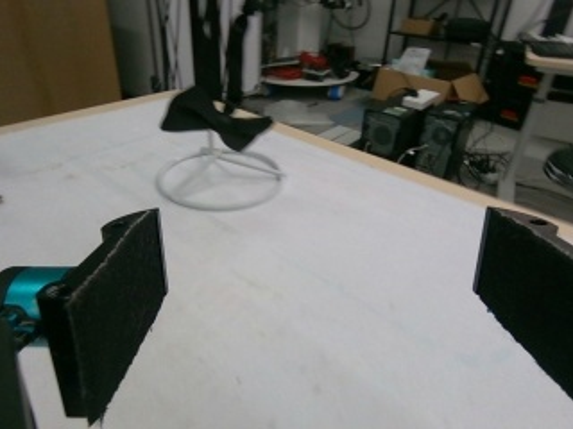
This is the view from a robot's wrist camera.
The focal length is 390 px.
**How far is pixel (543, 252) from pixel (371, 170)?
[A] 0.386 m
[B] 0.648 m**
A

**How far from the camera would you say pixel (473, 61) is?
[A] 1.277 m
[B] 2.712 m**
B

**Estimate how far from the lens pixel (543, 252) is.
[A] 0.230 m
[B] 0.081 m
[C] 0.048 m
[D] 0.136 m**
B

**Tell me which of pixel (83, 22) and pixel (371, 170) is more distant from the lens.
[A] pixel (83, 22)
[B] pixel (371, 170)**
A

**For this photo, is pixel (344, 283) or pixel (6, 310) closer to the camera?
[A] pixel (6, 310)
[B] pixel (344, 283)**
A

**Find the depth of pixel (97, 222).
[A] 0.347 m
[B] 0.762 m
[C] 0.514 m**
A

